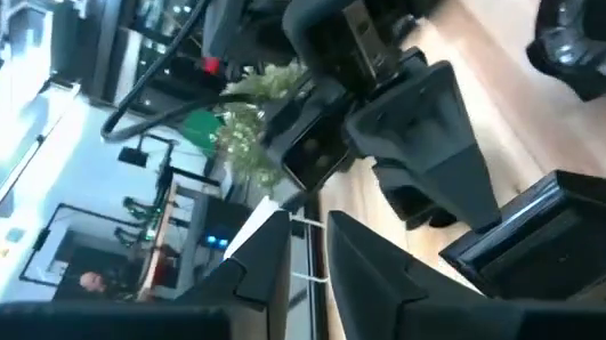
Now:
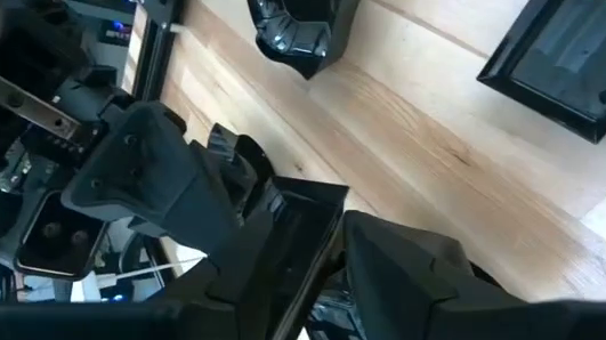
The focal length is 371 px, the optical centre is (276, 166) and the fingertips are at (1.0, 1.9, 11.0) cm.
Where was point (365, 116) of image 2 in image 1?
out of view
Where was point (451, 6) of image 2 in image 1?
out of view
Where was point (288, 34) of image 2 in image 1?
[579, 48]
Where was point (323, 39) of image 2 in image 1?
out of view
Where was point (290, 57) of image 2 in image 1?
[569, 74]
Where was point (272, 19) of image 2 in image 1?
[567, 29]
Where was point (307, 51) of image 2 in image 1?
[598, 72]
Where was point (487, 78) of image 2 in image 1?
out of view
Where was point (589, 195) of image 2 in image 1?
out of view
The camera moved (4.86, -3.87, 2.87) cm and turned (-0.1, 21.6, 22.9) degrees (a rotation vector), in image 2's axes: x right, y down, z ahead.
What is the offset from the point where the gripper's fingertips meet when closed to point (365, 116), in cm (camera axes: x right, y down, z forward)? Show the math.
Match in image 1: out of view, so can't triangulate
Depth by eye: about 27.3 cm
Right of the camera = (x - centre x) * depth / focal length = (365 - 276) * 27.3 / 371 = 6.5 cm
Down from the camera = (y - centre y) * depth / focal length = (116 - 166) * 27.3 / 371 = -3.7 cm
Offset = (right, down, depth) - fingertips = (6.5, -3.7, 27.3) - (1.0, 1.9, 11.0) = (5.5, -5.6, 16.3) cm
Is that point where the fingertips would close? no
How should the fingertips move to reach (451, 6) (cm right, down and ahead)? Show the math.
Match in image 1: out of view, so can't triangulate
Depth by eye: about 22.1 cm
Right of the camera: about 10.6 cm
Down from the camera: about -9.6 cm
Offset = (right, down, depth) - fingertips = (10.6, -9.6, 22.1) - (1.0, 1.9, 11.0) = (9.6, -11.5, 11.1) cm
Is that point where the fingertips would close? no
